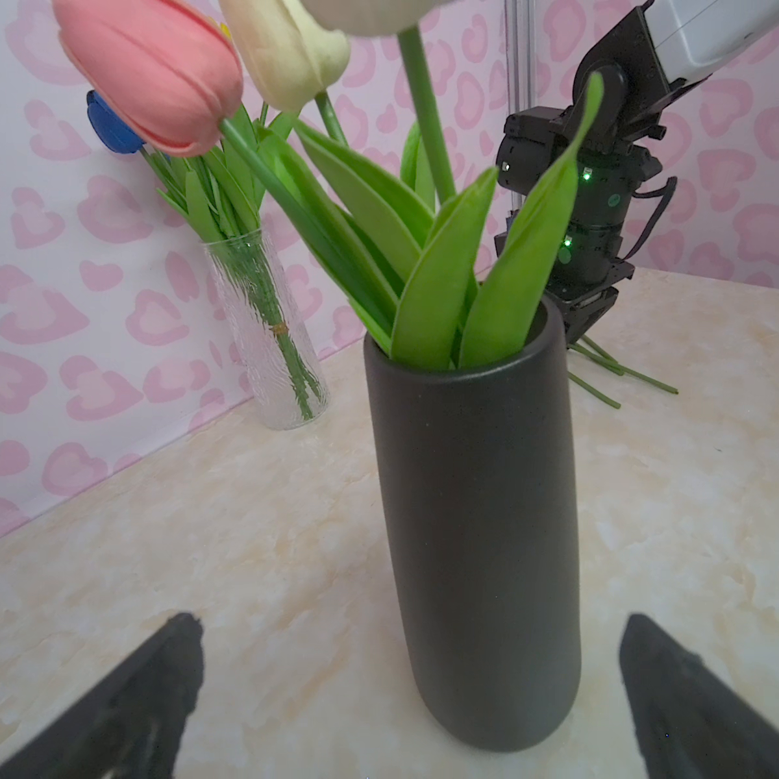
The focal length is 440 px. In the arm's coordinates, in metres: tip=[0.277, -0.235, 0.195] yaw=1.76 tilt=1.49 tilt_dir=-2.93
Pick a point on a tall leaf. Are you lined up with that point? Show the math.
Tall leaf: pixel (502, 315)
Spot straight below the gripper: below the image
Error right in the image: about 0.036 m
Error up in the image: about 0.061 m
Image right, in the arm's axes = (cos(yaw), sin(yaw)) = (cos(1.76), sin(1.76)) = (-0.188, 0.982)
Image up, in the arm's axes = (-sin(yaw), cos(yaw)) = (-0.982, -0.188)
Move = error right * image right + error up * image up = 0.036 * (-0.188, 0.982) + 0.061 * (-0.982, -0.188) = (-0.067, 0.024) m
Target = tip + move = (0.277, -0.235) + (-0.067, 0.024) = (0.210, -0.211) m
Length of the move = sqrt((-0.067)^2 + 0.024^2) = 0.071 m
Lined up (within 0.02 m)? 0.071 >= 0.02, so no
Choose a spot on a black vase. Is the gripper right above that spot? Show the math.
Black vase: pixel (471, 431)
Spot straight below the gripper: below the image
Error right in the image: about 0.023 m
Error up in the image: about 0.053 m
Image right, in the arm's axes = (cos(yaw), sin(yaw)) = (cos(1.76), sin(1.76)) = (-0.188, 0.982)
Image up, in the arm's axes = (-sin(yaw), cos(yaw)) = (-0.982, -0.188)
Move = error right * image right + error up * image up = 0.023 * (-0.188, 0.982) + 0.053 * (-0.982, -0.188) = (-0.056, 0.013) m
Target = tip + move = (0.277, -0.235) + (-0.056, 0.013) = (0.221, -0.222) m
Length of the move = sqrt((-0.056)^2 + 0.013^2) = 0.057 m
Lined up (within 0.02 m)? 0.057 >= 0.02, so no
